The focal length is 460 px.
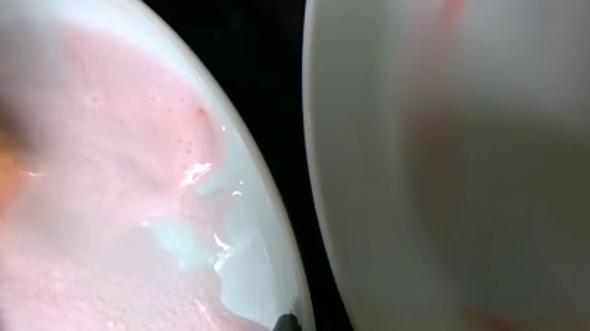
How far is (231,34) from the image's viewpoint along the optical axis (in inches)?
3.90

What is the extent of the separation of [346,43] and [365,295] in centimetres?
4.4

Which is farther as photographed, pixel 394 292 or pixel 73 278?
pixel 73 278

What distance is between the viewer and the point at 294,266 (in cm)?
9.1

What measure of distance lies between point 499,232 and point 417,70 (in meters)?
0.031

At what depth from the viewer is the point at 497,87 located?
2.93 inches

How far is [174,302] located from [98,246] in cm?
2.6

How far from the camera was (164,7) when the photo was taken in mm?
104

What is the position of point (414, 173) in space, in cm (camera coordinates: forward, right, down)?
(7.9, 2.1, 0.2)

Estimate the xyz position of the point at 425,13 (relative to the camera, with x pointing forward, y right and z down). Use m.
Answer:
(0.073, 0.021, -0.024)

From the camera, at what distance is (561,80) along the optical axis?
72 mm

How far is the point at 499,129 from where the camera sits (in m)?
0.075

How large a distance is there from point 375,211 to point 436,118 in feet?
0.063

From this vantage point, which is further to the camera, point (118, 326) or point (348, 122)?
point (118, 326)

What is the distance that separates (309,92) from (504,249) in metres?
0.043

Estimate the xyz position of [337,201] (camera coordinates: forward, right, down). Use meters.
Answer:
(0.081, 0.008, 0.007)

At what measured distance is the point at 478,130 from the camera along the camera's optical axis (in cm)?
7.6

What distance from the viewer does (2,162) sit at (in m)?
0.126

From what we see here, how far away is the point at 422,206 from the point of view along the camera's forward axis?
7.9cm

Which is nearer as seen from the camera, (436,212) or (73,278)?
(436,212)

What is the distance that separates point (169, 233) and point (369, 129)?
0.185 feet
